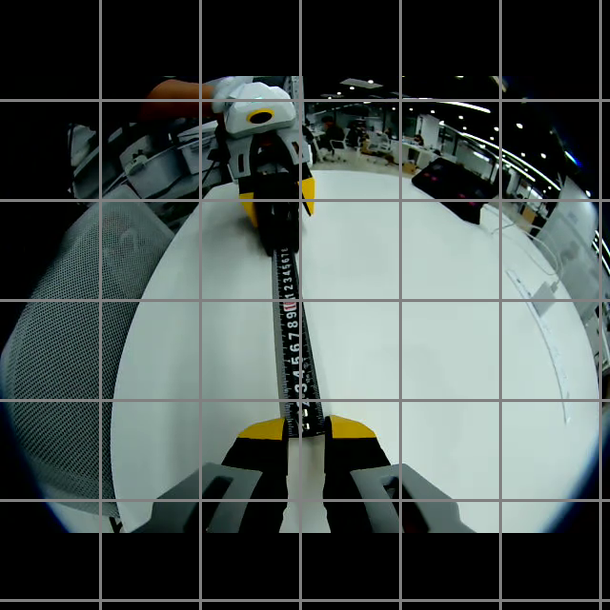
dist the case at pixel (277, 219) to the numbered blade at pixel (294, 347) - 145 millimetres
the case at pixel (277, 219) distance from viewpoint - 204 millimetres
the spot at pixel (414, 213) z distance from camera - 292 millimetres
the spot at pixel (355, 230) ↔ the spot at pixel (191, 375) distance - 256 millimetres
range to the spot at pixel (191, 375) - 145 millimetres
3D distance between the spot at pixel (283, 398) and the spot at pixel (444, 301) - 185 millimetres
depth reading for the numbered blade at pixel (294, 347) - 149 millimetres
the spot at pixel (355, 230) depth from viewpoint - 251 millimetres
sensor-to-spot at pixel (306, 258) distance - 221 millimetres
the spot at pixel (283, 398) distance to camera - 136 millimetres
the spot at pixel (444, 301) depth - 179 millimetres
